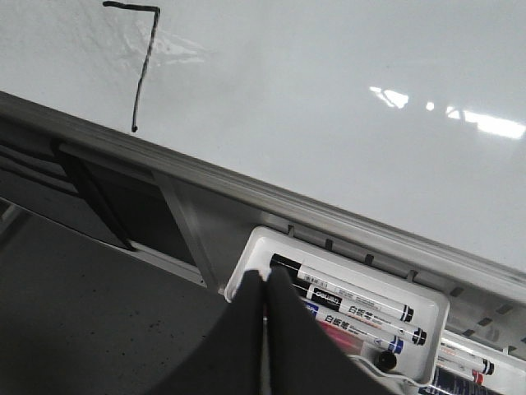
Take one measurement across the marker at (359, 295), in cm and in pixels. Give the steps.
True size ≈ 14.2 cm
Edge pixels: (271, 260), (412, 316)
Apparent size = sqrt((412 - 271)^2 + (316 - 260)^2) = 152 px
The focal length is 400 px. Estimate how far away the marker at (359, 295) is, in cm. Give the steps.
Distance from the camera = focal length * true size / apparent size = 400 * 14.2 / 152 = 37.4 cm
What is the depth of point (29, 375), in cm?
102.2
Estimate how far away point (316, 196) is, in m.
0.267
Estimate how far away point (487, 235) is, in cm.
23.7
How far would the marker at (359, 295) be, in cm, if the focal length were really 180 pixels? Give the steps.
Distance from the camera = focal length * true size / apparent size = 180 * 14.2 / 152 = 16.8 cm
